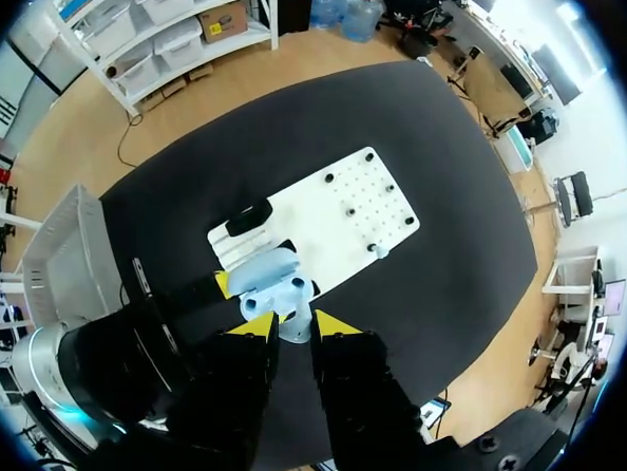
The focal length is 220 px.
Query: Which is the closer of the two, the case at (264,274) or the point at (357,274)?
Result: That would be the case at (264,274).
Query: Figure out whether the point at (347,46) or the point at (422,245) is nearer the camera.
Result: The point at (422,245) is closer.
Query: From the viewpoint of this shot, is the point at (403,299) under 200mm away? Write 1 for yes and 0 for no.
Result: 0
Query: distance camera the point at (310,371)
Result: Its depth is about 298mm.
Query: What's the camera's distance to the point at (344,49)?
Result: 1268mm, roughly.
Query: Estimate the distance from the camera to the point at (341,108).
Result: About 359mm.
